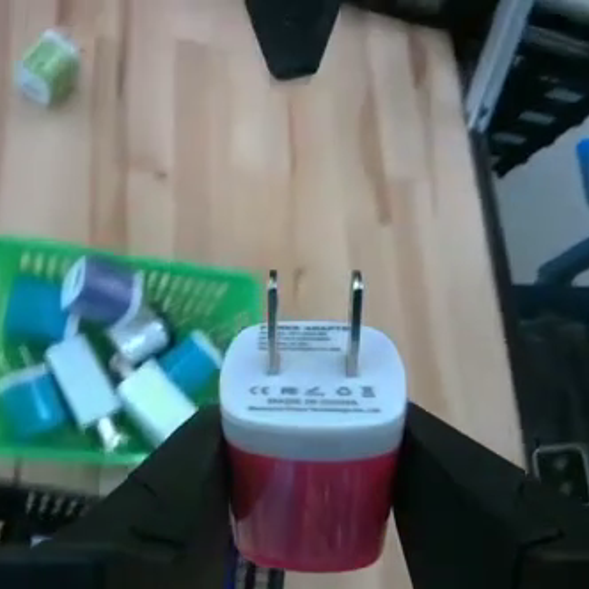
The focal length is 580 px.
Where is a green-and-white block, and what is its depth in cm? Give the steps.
Position in the image: (48, 66)
Opposite edges: (27, 98), (72, 43)
Size in the image = sqrt((72 - 27)^2 + (98 - 43)^2) = 71 px
True size ≈ 4.7 cm
Distance from the camera = focal length * true size / size in the image = 580 * 4.7 / 71 = 38.4 cm
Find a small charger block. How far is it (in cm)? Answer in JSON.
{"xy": [313, 435], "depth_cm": 8.1}
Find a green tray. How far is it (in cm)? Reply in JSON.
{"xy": [105, 355], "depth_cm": 33.0}
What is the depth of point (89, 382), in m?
0.31
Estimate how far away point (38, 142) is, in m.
0.38
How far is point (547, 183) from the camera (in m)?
1.11
